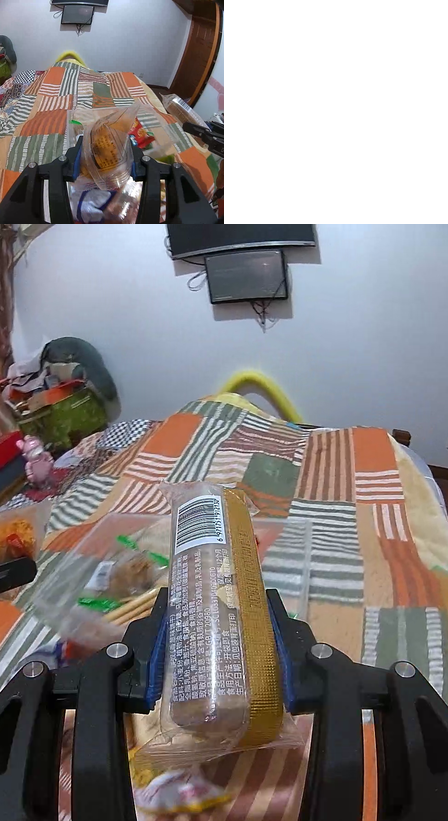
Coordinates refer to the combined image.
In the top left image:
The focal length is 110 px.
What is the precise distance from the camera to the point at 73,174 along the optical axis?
0.204ft

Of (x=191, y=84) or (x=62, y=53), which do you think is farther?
(x=191, y=84)

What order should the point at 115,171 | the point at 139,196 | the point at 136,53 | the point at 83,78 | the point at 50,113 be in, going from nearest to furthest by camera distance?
the point at 115,171 → the point at 139,196 → the point at 50,113 → the point at 83,78 → the point at 136,53

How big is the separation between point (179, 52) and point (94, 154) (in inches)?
99.42

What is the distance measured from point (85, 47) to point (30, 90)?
1123 mm

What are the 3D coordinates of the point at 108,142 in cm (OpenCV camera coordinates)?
(-0.3, 2.4, 8.4)

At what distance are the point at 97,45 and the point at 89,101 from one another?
1.207 meters

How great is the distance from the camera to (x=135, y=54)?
152.4 centimetres

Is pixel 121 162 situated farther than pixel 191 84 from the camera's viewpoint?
No

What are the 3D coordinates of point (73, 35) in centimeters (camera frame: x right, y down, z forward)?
(-49.4, -102.6, 106.7)

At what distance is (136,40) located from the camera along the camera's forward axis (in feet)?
4.476

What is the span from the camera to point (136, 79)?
0.716m

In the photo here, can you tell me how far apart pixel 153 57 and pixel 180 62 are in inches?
28.82

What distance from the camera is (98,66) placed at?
151.9cm

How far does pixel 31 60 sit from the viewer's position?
1.050m

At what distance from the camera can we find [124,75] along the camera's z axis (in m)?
0.738

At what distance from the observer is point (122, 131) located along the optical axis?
9.8cm

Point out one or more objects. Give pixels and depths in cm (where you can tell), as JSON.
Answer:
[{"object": "wooden door", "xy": [199, 51]}, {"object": "patchwork blanket", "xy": [50, 120], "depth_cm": 30.7}, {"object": "red packet", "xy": [141, 134], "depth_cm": 25.9}, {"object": "clear plastic box", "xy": [156, 127]}]
